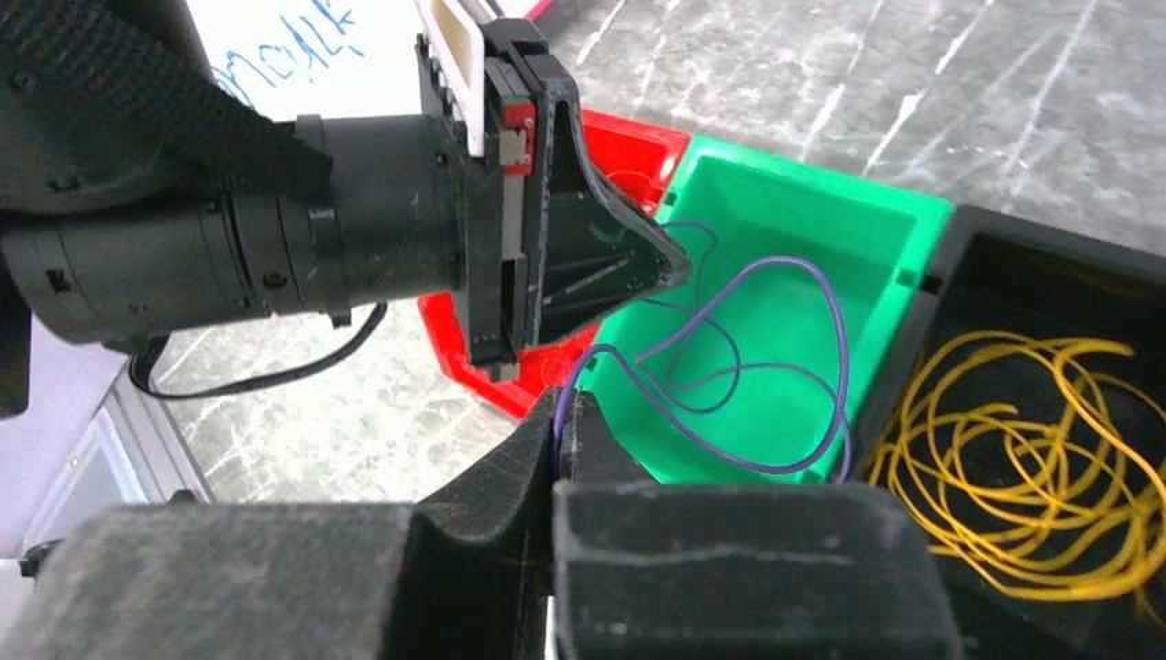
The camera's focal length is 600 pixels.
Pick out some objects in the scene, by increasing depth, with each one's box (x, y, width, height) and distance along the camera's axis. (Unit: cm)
yellow cable: [868, 331, 298, 297], 24.2 cm
black plastic bin: [854, 206, 312, 454], 25.6 cm
green plastic bin: [579, 136, 373, 348], 28.6 cm

